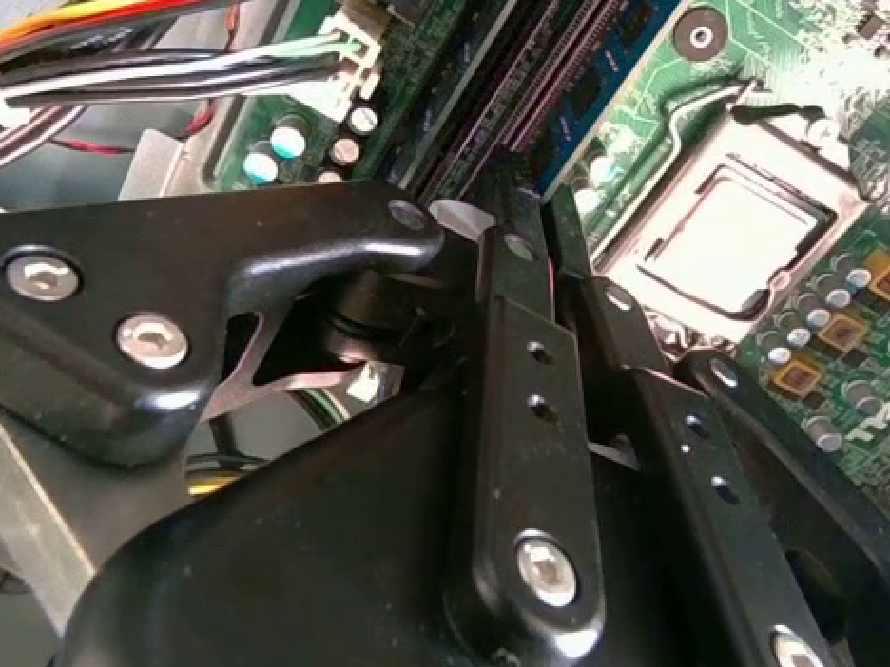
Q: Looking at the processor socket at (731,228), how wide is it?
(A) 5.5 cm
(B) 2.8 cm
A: A
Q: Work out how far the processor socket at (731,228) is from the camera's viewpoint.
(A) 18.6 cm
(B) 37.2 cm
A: A
